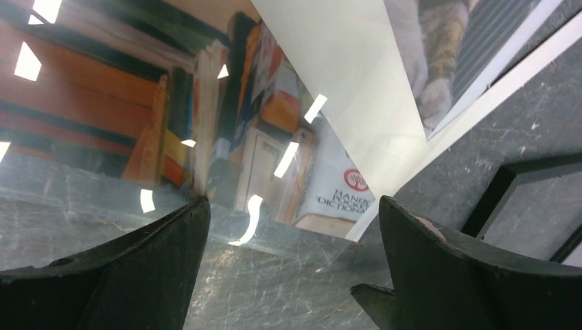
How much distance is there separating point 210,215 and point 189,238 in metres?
0.03

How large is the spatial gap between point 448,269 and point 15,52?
0.14 metres

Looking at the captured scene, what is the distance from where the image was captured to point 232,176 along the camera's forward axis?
14.7 centimetres

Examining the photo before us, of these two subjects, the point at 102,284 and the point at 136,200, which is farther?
the point at 136,200

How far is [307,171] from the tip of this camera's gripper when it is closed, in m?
0.03

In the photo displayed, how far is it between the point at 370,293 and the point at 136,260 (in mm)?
203

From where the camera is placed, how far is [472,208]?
29.7cm

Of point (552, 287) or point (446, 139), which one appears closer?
point (552, 287)

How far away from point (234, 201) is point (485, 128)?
196mm

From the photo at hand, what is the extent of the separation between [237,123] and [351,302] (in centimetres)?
23.7

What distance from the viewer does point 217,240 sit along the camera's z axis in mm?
168

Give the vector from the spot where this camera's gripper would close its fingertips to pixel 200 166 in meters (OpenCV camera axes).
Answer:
(-0.042, -0.018, -0.012)

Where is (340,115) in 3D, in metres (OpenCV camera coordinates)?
(0.023, -0.026, 0.156)

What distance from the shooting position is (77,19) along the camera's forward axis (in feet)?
0.30

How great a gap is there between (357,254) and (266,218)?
0.350ft

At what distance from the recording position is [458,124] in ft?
0.68

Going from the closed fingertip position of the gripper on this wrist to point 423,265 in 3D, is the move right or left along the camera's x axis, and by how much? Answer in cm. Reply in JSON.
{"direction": "right", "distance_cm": 4.3}

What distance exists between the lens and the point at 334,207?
0.644ft

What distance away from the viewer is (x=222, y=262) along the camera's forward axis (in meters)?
0.18

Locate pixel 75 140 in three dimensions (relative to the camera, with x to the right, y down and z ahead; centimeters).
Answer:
(-8.2, -0.9, 10.9)

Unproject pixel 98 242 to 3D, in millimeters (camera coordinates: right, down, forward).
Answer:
(-92, 35, 136)

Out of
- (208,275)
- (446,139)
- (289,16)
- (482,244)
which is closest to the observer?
(482,244)

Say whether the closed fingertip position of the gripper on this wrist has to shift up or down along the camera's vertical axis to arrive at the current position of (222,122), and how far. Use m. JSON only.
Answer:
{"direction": "up", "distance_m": 0.038}

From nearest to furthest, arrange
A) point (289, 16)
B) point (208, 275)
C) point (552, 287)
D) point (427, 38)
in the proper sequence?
1. point (552, 287)
2. point (289, 16)
3. point (427, 38)
4. point (208, 275)

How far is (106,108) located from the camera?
0.11 meters

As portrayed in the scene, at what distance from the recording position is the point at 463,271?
0.239 ft

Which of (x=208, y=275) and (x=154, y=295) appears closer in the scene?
(x=154, y=295)
